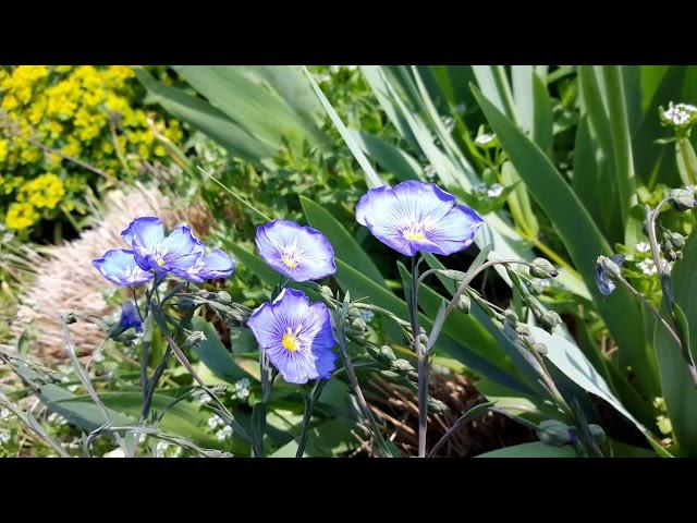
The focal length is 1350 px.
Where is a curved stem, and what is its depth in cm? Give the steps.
Location: (422, 359)
Edge pixels: (413, 256), (424, 457)
Apparent span = √((424 − 413)² + (457 − 256)²) = 201 px
True span ≈ 5.2 cm
Depth = focal length × true span / apparent span = 1350 × 5.2 / 201 = 34.9 cm
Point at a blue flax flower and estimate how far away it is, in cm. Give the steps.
Location: (417, 218)
Edge pixels: (356, 206), (476, 230)
Apparent span = √((476 − 356)² + (230 − 206)²) = 122 px
True span ≈ 3.3 cm
Depth = focal length × true span / apparent span = 1350 × 3.3 / 122 = 36.5 cm
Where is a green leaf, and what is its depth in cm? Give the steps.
Location: (575, 239)
Edge pixels: (473, 86), (656, 391)
Apparent span = √((656 − 473)² + (391 − 86)²) = 356 px
True span ≈ 14.2 cm
Depth = focal length × true span / apparent span = 1350 × 14.2 / 356 = 53.8 cm
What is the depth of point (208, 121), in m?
0.712
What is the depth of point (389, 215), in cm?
36.8
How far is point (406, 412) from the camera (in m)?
0.585
